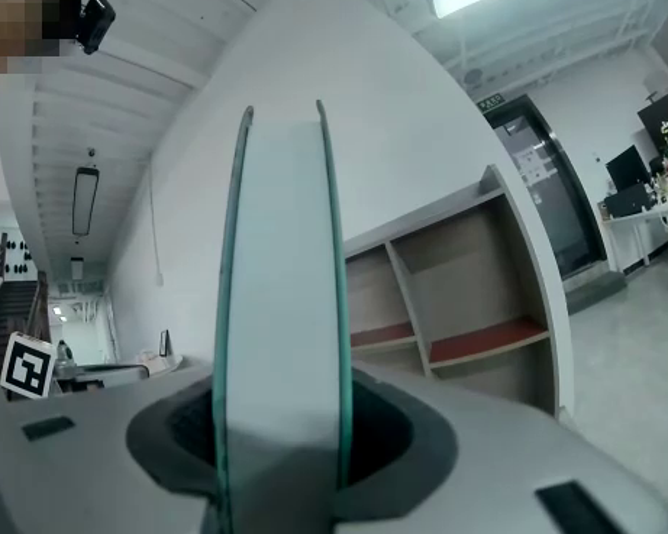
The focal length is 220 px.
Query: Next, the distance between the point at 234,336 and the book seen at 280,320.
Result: roughly 1.7 cm
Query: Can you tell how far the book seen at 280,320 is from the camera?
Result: roughly 7.3 cm
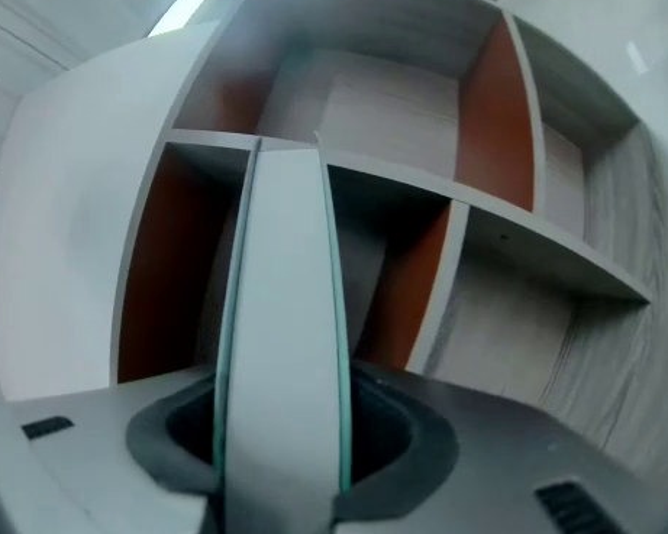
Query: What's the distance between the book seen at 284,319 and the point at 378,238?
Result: roughly 18.2 cm
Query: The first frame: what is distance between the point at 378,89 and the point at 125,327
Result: roughly 366.3 cm
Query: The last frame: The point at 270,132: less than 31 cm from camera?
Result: yep
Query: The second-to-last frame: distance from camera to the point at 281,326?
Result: roughly 7.2 cm
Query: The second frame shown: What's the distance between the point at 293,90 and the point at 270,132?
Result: roughly 7.2 cm
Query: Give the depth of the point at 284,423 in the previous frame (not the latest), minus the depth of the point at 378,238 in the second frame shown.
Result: -18.8 cm
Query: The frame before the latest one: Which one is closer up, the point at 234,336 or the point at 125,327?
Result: the point at 234,336
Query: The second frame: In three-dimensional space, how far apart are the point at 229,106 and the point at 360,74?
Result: roughly 18.7 cm
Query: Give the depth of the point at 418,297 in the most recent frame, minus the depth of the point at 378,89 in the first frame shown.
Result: -41.7 cm
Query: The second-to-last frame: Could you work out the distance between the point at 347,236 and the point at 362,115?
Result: roughly 38.3 cm
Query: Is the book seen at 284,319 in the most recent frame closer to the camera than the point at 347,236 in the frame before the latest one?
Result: yep
